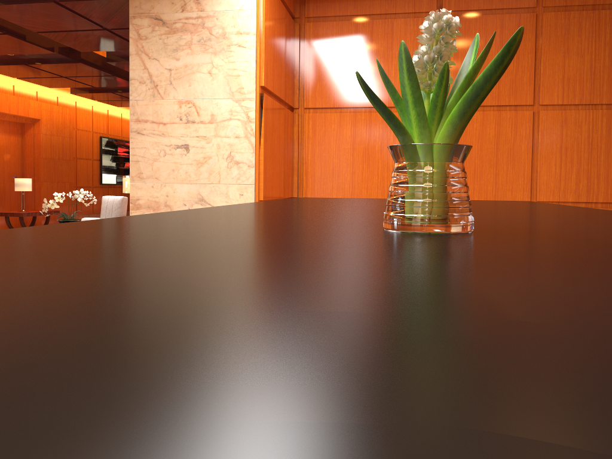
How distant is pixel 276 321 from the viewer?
203 millimetres

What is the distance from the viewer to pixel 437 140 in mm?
610

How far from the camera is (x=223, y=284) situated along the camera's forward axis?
28cm

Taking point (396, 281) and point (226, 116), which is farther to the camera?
point (226, 116)

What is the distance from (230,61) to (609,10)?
308 centimetres

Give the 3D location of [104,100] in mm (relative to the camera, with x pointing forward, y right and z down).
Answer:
(13532, -5139, -2750)

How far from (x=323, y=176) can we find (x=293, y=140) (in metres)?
0.41

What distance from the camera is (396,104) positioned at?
625 mm

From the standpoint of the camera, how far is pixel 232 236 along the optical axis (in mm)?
533

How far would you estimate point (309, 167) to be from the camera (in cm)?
475

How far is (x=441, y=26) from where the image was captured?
60 centimetres

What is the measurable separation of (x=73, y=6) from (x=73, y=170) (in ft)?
29.3

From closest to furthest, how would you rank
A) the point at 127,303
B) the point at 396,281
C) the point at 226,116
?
the point at 127,303
the point at 396,281
the point at 226,116

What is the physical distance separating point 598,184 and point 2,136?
12.7 m

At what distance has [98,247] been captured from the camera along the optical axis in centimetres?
43

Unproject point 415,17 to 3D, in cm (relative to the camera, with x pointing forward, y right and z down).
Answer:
(455, 94, -164)

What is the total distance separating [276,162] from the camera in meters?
4.11

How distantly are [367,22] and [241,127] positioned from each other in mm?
1711

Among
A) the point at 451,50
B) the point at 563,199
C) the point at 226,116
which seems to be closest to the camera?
the point at 451,50

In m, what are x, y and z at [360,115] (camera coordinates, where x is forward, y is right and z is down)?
(4.65, 0.47, -0.82)

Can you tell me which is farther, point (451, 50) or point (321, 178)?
point (321, 178)

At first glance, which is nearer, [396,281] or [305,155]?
[396,281]

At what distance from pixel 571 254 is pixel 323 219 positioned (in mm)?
444
